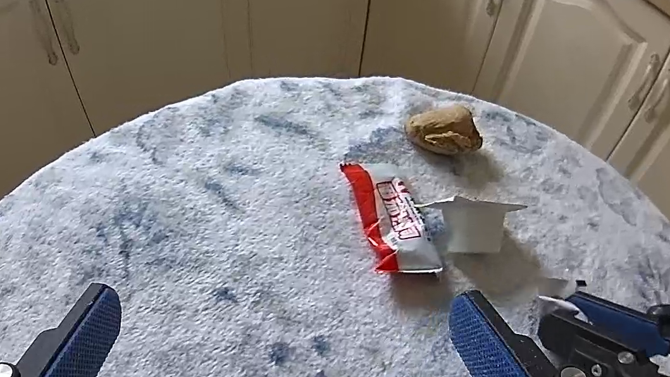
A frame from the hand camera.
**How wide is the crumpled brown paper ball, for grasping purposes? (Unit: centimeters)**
3.0 cm

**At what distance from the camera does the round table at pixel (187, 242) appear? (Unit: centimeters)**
19.2 cm

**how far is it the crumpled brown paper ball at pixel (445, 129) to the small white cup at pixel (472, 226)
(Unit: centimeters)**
6.5 cm

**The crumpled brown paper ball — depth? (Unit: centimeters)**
22.0 cm

